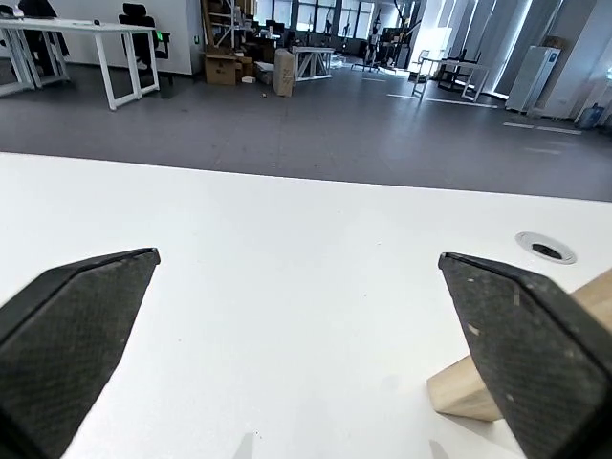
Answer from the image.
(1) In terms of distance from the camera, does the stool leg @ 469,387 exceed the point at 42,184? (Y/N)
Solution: N.
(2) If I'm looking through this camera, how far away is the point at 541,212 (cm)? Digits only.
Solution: 39.8
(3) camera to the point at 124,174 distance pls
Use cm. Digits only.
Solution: 36.1
